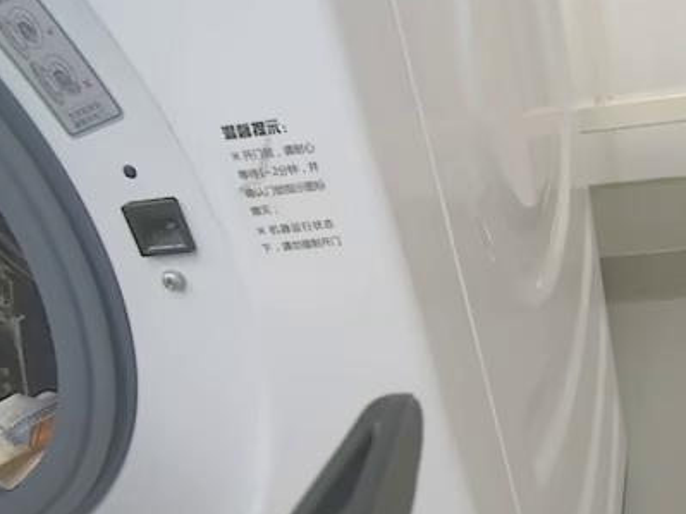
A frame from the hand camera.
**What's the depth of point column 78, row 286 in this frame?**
The depth is 35.5 cm.

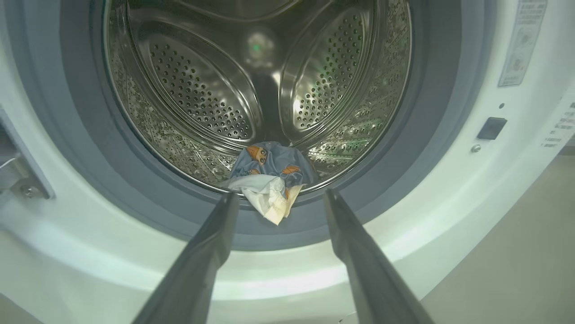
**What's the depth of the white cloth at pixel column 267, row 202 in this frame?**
The depth is 26.4 cm.

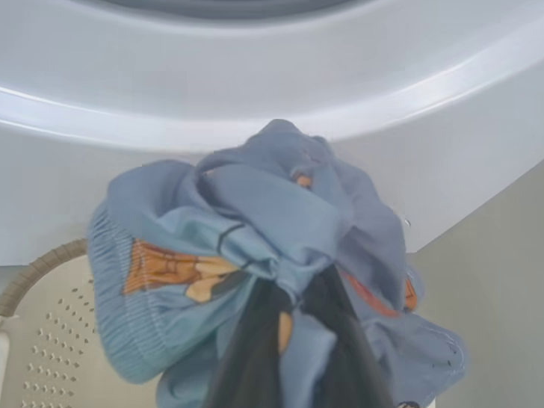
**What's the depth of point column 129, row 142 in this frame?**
The depth is 20.7 cm.

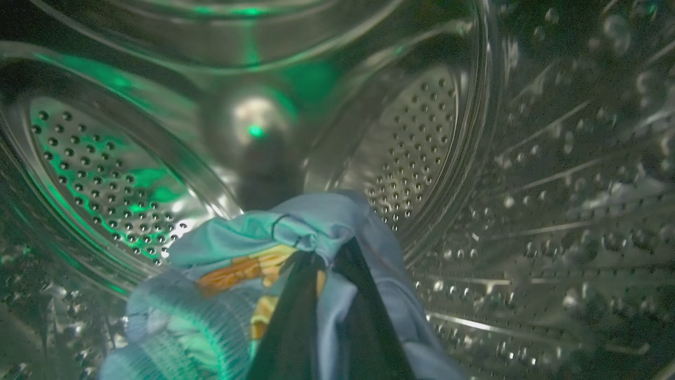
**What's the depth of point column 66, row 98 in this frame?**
The depth is 21.7 cm.

